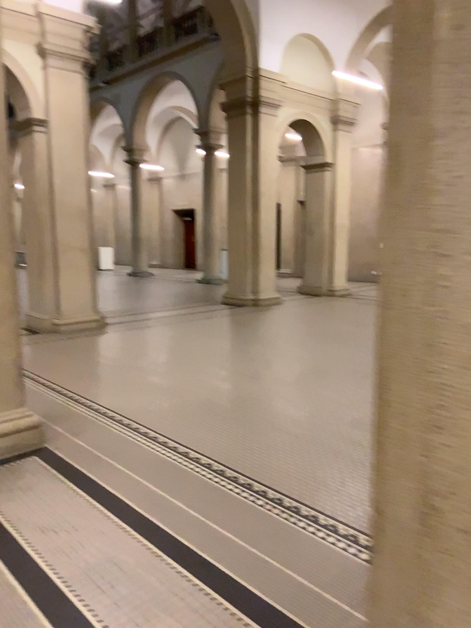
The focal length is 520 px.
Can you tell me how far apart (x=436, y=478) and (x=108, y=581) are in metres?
2.03

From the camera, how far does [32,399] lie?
468 centimetres

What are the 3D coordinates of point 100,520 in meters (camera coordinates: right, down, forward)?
(-0.72, 1.10, 2.75)

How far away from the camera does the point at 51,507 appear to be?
289 centimetres

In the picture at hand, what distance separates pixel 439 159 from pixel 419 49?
0.28m

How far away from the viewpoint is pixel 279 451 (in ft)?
11.8

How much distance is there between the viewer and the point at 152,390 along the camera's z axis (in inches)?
193

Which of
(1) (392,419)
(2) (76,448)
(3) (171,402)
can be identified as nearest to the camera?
(1) (392,419)

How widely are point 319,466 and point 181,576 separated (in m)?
1.33

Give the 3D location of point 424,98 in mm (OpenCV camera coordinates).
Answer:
(292, -333, 810)

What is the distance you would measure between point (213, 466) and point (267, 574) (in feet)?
3.71

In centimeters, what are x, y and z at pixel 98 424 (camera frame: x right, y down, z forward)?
(-110, 89, 413)

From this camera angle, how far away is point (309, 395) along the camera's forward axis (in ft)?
15.6

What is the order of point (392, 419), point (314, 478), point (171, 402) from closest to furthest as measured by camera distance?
point (392, 419), point (314, 478), point (171, 402)

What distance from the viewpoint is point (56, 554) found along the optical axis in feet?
8.05

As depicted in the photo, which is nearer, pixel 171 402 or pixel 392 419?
pixel 392 419

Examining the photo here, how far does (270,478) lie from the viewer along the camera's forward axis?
322 cm

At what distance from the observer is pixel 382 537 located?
3.20 feet

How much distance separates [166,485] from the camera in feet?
10.3

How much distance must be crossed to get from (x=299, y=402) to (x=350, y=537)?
2.04 meters

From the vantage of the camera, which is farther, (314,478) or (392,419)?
(314,478)

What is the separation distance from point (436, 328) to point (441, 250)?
0.10 metres
